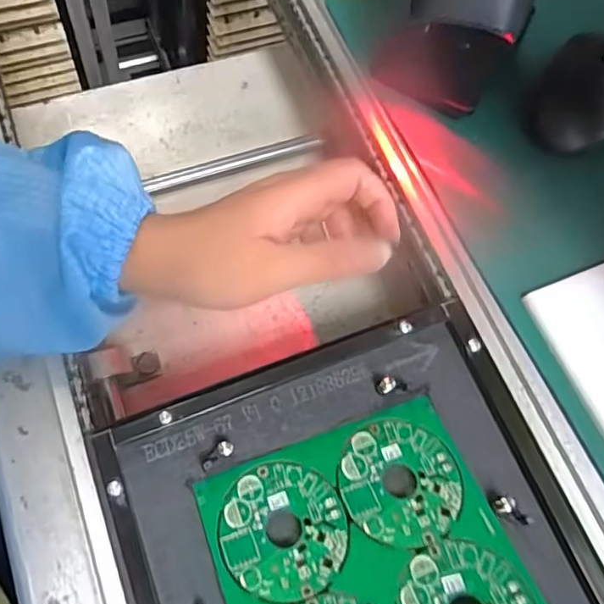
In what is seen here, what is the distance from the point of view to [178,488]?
0.316 meters

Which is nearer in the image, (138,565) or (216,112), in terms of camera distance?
(138,565)

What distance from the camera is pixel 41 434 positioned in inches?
12.12

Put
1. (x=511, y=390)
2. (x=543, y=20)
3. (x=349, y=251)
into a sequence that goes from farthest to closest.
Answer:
1. (x=543, y=20)
2. (x=511, y=390)
3. (x=349, y=251)

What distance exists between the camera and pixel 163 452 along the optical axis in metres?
0.322

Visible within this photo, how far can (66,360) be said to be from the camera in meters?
0.331

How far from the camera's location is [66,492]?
30.1 cm

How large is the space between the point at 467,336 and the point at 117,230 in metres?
0.216

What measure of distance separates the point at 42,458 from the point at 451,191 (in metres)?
0.305

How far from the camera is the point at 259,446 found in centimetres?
33.0

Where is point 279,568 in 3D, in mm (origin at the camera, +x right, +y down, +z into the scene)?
(-12, 134, 300)

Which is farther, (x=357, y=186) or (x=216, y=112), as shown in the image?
(x=216, y=112)

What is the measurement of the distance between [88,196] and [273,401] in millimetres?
155

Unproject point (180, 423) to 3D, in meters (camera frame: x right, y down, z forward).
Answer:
(-0.069, 0.068, 0.328)

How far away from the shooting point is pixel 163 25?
1116 millimetres

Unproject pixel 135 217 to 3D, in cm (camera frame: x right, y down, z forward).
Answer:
(-8.6, -4.4, 29.0)

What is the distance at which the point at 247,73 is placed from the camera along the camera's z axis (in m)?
0.546

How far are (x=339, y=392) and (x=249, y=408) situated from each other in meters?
0.054

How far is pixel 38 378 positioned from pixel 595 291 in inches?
13.48

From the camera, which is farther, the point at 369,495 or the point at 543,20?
the point at 543,20

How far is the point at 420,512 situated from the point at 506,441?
2.82 inches

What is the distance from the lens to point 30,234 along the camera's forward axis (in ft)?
0.941

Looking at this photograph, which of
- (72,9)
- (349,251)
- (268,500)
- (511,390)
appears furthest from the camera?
(72,9)
